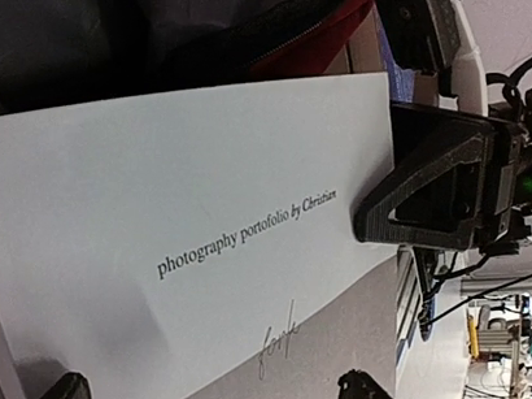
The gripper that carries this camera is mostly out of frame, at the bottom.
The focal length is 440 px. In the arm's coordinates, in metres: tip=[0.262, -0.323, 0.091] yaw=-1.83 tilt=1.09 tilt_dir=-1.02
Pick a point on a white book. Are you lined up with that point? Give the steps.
White book: at (169, 217)
Spot straight below the gripper: (147, 376)
Error right in the image: about -0.001 m
Error up in the image: about 0.043 m
Image right, in the arm's axes = (cos(yaw), sin(yaw)) = (cos(-1.83), sin(-1.83)) = (-0.256, -0.967)
Image up, in the arm's axes = (-sin(yaw), cos(yaw)) = (0.967, -0.256)
Move = error right * image right + error up * image up = -0.001 * (-0.256, -0.967) + 0.043 * (0.967, -0.256) = (0.042, -0.010) m
Goal = tip + move = (0.262, -0.323) + (0.042, -0.010) = (0.304, -0.333) m
Length of the move = sqrt(0.042^2 + (-0.010)^2) = 0.043 m
Lined up (within 0.02 m)? 0.043 >= 0.02, so no
